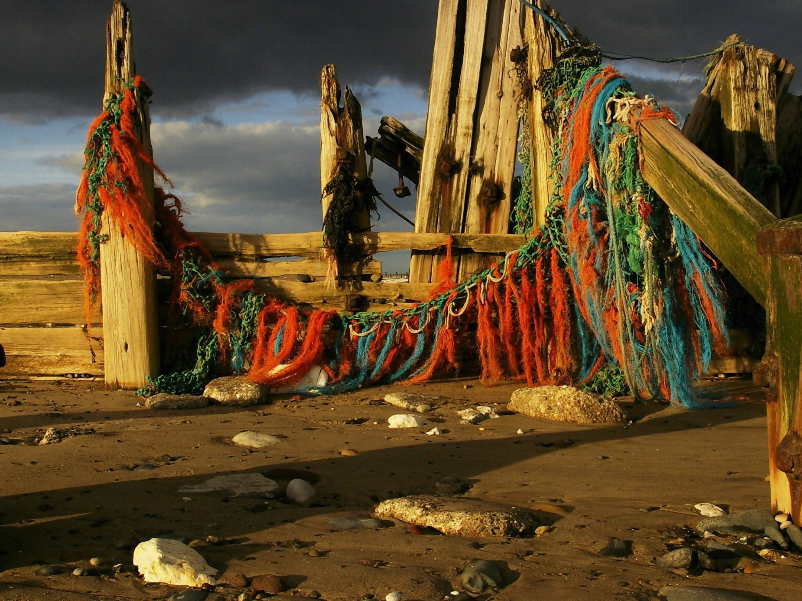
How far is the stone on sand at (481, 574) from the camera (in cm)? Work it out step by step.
Endpoints: (460, 576), (502, 576)
Physical size: about 12.8 cm
Size in the image = 502 - 460 = 42 px
Focal length: about 870 px
Depth = focal length * physical size / size in the image = 870 * 12.8 / 42 = 265.1 cm
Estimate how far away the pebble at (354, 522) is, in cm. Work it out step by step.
Endpoints: (327, 523), (381, 521)
Physical size: about 20.2 cm
Size in the image = sqrt((381 - 327)^2 + (523 - 521)^2) = 54 px
Depth = focal length * physical size / size in the image = 870 * 20.2 / 54 = 325.4 cm
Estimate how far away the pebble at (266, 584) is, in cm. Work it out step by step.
Endpoints: (250, 587), (286, 587)
Physical size: about 10.8 cm
Size in the image = 286 - 250 = 36 px
Depth = focal length * physical size / size in the image = 870 * 10.8 / 36 = 261.0 cm
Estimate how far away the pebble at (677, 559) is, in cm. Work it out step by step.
Endpoints: (656, 560), (696, 556)
Physical size: about 13.2 cm
Size in the image = sqrt((696 - 656)^2 + (560 - 556)^2) = 40 px
Depth = focal length * physical size / size in the image = 870 * 13.2 / 40 = 287.1 cm
